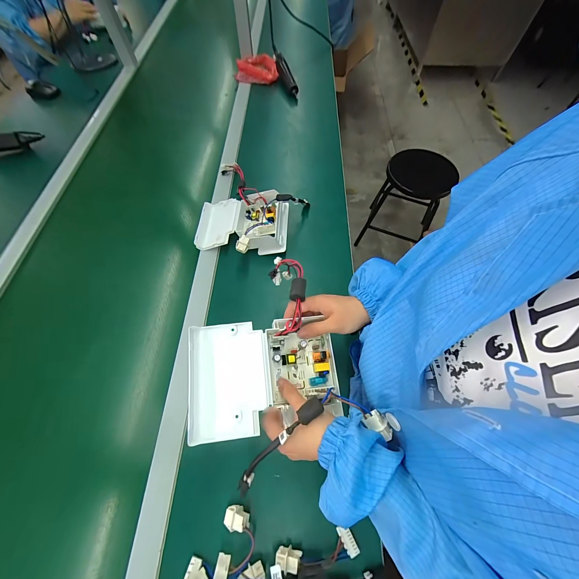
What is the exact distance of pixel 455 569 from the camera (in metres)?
0.201

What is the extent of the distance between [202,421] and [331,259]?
0.425 m

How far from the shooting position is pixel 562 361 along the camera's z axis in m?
0.148

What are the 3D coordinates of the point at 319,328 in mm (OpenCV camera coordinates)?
(41, 52, 353)

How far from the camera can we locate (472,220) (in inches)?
9.37

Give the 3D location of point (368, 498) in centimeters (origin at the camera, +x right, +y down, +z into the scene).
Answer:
(7.1, 18.8, 23.5)

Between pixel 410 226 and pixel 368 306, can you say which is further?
pixel 410 226

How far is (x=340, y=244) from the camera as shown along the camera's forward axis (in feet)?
2.059

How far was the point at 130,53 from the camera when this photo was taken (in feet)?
2.907

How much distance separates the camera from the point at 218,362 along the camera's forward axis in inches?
12.80

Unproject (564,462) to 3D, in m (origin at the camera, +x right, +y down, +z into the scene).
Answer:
(0.129, 0.081, 0.123)

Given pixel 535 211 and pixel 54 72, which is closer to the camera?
pixel 535 211

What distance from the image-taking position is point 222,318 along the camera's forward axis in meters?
0.538

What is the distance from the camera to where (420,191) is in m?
1.205

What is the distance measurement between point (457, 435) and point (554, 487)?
0.047 m

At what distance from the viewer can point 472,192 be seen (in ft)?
0.886

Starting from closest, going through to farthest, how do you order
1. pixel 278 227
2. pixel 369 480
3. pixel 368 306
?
pixel 369 480
pixel 368 306
pixel 278 227

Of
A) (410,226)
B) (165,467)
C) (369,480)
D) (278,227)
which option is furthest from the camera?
(410,226)

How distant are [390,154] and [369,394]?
89.83 inches

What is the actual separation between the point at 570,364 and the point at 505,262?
68mm

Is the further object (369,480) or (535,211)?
(369,480)

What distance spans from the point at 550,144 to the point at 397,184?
113.8cm

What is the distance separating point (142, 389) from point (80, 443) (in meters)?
0.527
